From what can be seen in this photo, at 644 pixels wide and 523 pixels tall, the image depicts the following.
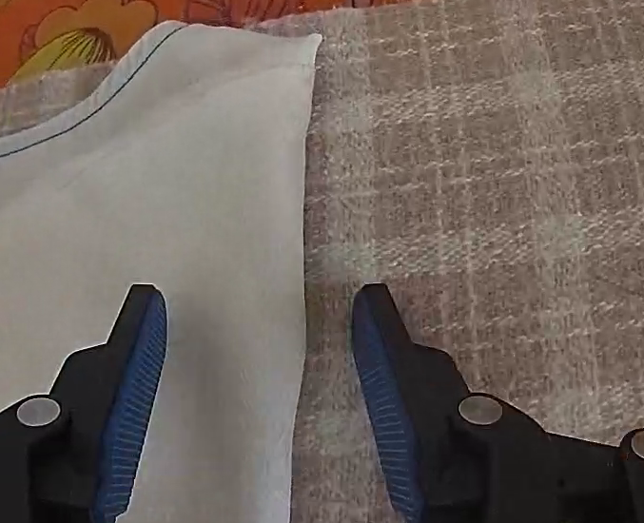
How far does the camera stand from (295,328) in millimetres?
126

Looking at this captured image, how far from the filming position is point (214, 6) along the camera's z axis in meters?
0.178

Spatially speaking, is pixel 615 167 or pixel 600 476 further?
pixel 615 167

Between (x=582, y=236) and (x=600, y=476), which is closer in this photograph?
(x=600, y=476)

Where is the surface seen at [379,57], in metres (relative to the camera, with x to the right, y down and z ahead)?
(0.015, -0.052, 0.145)

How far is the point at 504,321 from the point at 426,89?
0.196 ft

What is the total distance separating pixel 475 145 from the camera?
0.434 feet

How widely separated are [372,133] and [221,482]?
0.088 m

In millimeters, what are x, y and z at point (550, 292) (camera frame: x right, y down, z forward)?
(49, 8, 119)

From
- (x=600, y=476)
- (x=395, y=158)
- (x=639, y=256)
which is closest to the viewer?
(x=600, y=476)

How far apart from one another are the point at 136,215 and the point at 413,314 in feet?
0.235

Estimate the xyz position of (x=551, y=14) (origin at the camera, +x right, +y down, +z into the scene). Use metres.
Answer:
(0.062, -0.062, 0.136)

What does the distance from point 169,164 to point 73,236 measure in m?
0.033

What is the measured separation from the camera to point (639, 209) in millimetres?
118

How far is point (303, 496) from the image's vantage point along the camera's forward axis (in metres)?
0.119

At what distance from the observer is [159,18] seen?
0.601 feet

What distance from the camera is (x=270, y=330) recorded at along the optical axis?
12.7 cm

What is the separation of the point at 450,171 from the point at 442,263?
0.022 meters

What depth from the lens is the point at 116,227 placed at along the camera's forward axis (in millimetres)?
142

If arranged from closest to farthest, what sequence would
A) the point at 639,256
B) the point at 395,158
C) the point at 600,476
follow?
the point at 600,476
the point at 639,256
the point at 395,158

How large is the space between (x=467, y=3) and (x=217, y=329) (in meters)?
0.105

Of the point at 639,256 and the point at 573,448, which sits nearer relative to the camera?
the point at 573,448

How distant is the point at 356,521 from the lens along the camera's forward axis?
115 mm
